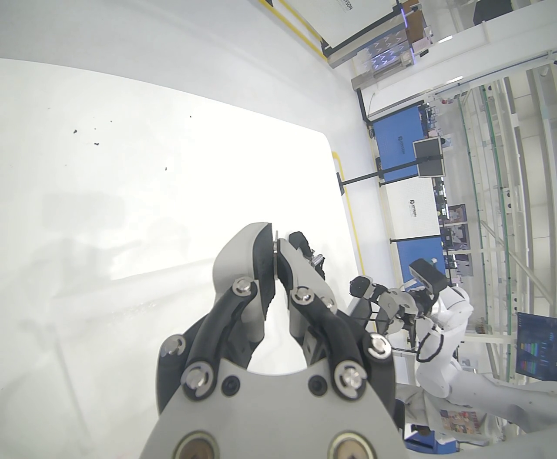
What is the depth value of the spot at pixel <354, 43> in centimeters?
=> 274.2 cm
what is distance of the spot at pixel <209, 266> to the camera
[centimeters]
=> 30.3 cm
I need to know: is the spot at pixel <368, 181> nearer the camera than the spot at pixel <149, 156> is? Reply YES or NO.
=> NO
From the camera, how far is the spot at pixel <124, 454> in centimeters?
=> 18.2 cm
What is the true 3D distance from the spot at pixel <209, 266> to the spot at pixel <124, 454> in centimeters?
=> 21.8 cm
How far off is the spot at pixel <122, 454> from whoever took this picture in centimeters?
=> 18.1 cm
